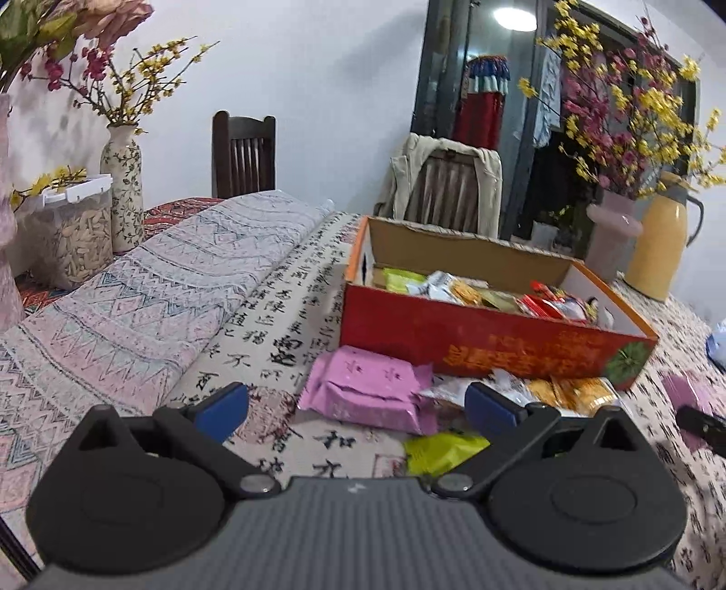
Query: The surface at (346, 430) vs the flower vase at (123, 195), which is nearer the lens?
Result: surface at (346, 430)
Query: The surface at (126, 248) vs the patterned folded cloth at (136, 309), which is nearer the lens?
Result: patterned folded cloth at (136, 309)
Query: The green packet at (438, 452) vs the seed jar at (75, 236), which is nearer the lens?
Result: green packet
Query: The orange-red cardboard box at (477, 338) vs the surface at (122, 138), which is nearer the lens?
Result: orange-red cardboard box at (477, 338)
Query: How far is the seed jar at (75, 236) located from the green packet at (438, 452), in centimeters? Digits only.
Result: 43.4
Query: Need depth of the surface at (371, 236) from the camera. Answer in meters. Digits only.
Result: 0.460
